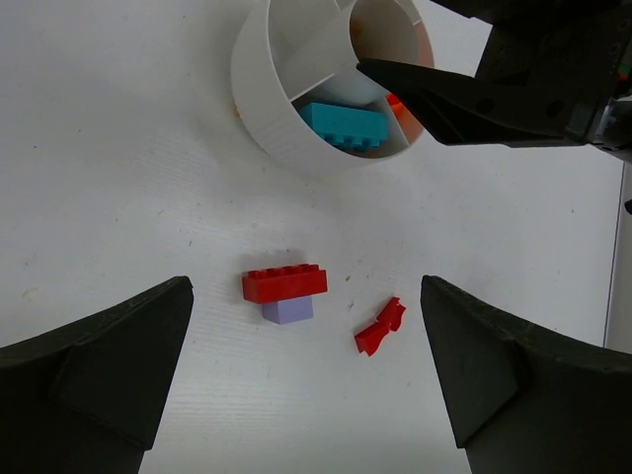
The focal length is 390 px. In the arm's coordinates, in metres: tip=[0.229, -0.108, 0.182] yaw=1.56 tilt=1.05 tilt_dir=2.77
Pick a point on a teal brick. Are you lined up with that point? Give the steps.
Teal brick: pixel (347, 125)
Where the gripper would land, going straight down: (190, 274)
Error right in the picture ≈ 0.082 m
Error up in the picture ≈ 0.104 m
Picture right, in the arm's axes = (cos(yaw), sin(yaw)) = (cos(1.56), sin(1.56)) = (0.011, 1.000)
Picture up, in the arm's axes = (-sin(yaw), cos(yaw)) = (-1.000, 0.011)
Move = error right * picture right + error up * picture up = 0.082 * (0.011, 1.000) + 0.104 * (-1.000, 0.011) = (-0.103, 0.083) m
New position = tip + move = (0.229, -0.108) + (-0.103, 0.083) = (0.126, -0.025) m
Length of the move = sqrt((-0.103)^2 + 0.083^2) = 0.132 m
Lined up (within 0.02 m)? 0.132 >= 0.02, so no
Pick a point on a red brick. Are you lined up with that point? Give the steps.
Red brick: pixel (284, 284)
Where the gripper would land, going straight down: (190, 274)
Error right in the picture ≈ 0.066 m
Error up in the picture ≈ -0.008 m
Picture right, in the arm's axes = (cos(yaw), sin(yaw)) = (cos(1.56), sin(1.56)) = (0.011, 1.000)
Picture up, in the arm's axes = (-sin(yaw), cos(yaw)) = (-1.000, 0.011)
Move = error right * picture right + error up * picture up = 0.066 * (0.011, 1.000) + (-0.008) * (-1.000, 0.011) = (0.009, 0.066) m
New position = tip + move = (0.229, -0.108) + (0.009, 0.066) = (0.238, -0.042) m
Length of the move = sqrt(0.009^2 + 0.066^2) = 0.067 m
Lined up (within 0.02 m)? 0.067 >= 0.02, so no
